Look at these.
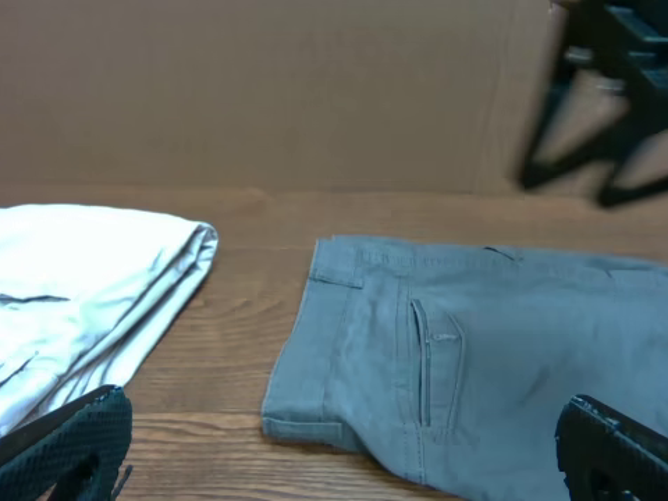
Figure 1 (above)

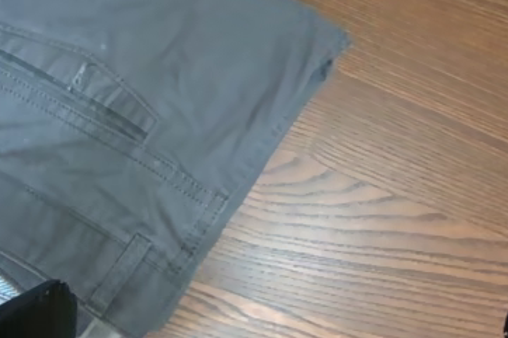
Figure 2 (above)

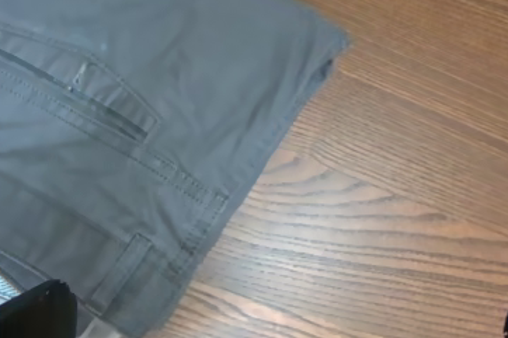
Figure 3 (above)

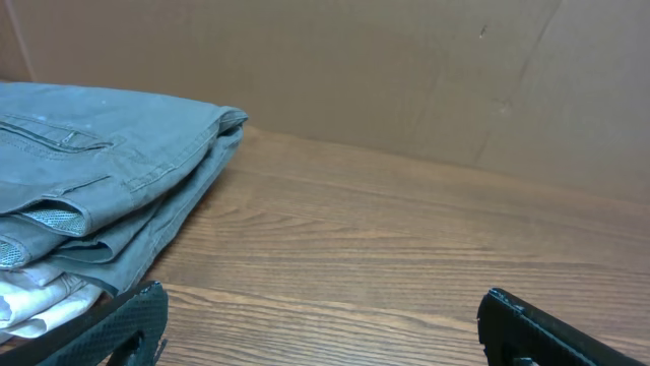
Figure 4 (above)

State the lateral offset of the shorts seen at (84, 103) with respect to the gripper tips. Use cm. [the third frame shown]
Left 13.5 centimeters.
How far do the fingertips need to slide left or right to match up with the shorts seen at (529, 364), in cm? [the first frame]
Right 12.9 centimeters.
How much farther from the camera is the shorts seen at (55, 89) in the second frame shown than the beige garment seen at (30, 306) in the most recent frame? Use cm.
7.2 centimeters.
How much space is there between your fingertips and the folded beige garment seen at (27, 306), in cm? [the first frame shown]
Approximately 31.0 centimeters.
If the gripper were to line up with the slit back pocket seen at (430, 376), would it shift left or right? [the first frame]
Right.
